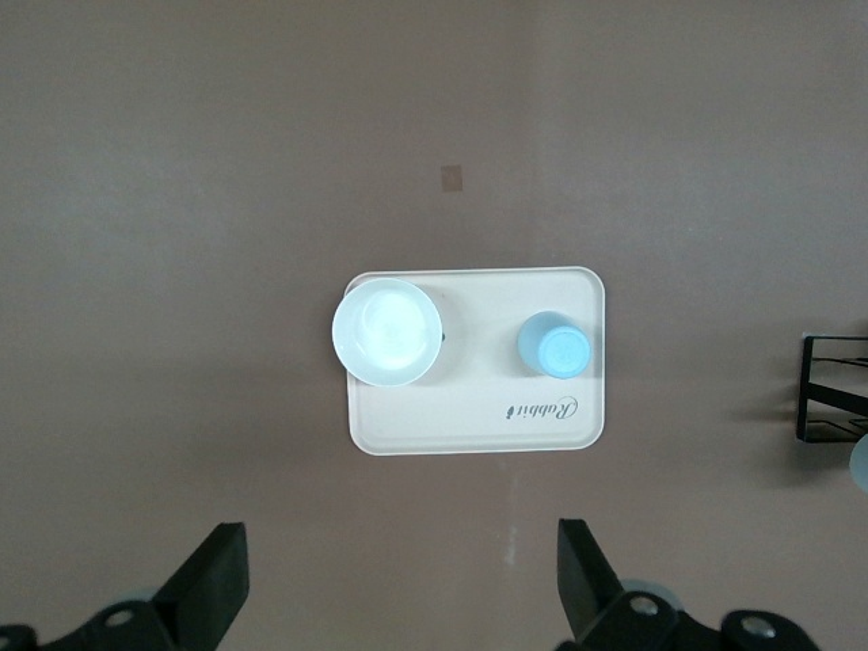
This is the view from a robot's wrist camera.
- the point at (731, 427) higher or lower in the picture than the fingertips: higher
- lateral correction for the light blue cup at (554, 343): right
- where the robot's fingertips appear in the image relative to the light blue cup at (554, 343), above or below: below
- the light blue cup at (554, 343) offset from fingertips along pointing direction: 38 centimetres
